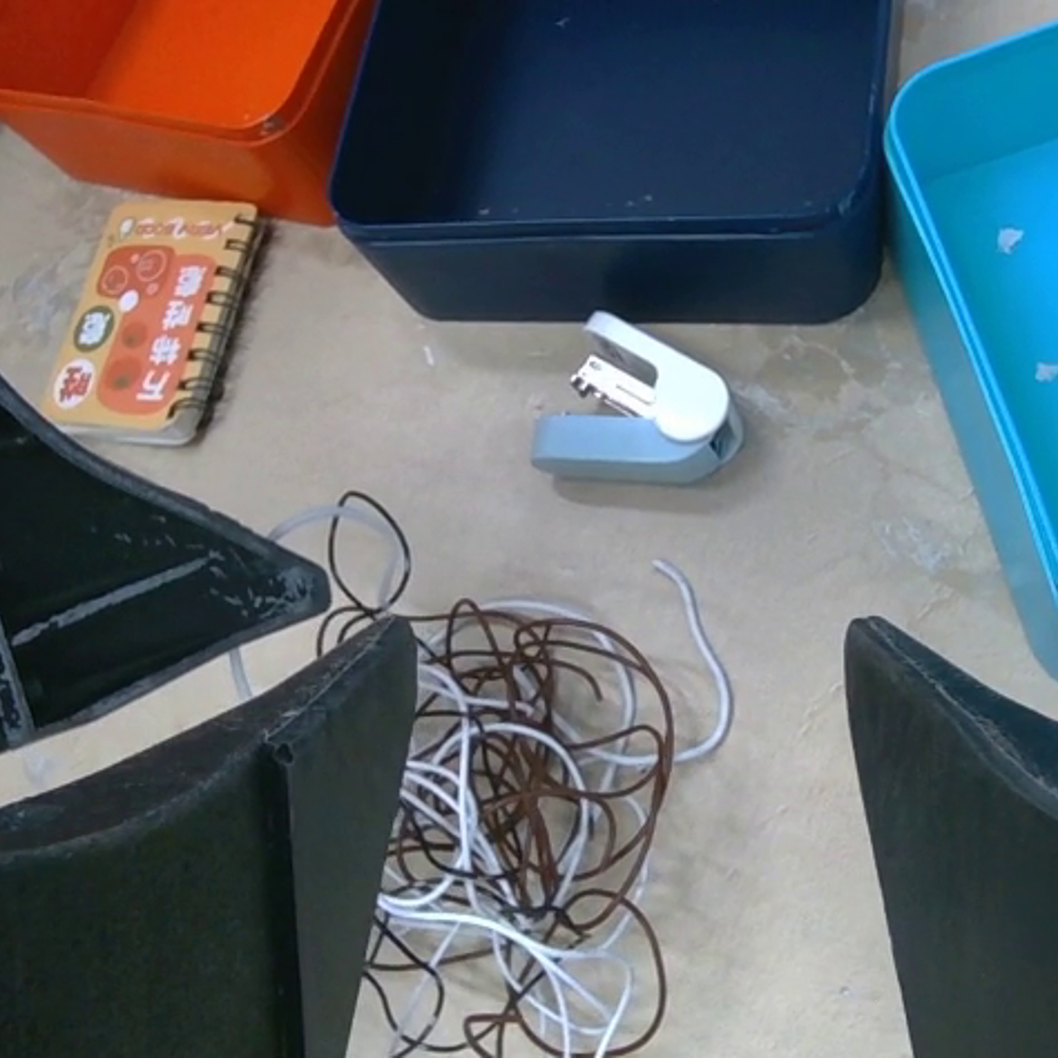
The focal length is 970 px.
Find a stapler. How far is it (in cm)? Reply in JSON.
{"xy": [670, 438], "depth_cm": 30.6}
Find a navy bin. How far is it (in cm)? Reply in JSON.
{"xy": [610, 155], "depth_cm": 37.5}
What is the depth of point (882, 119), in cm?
28.8
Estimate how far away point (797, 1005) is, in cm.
27.4
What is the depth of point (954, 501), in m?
0.30
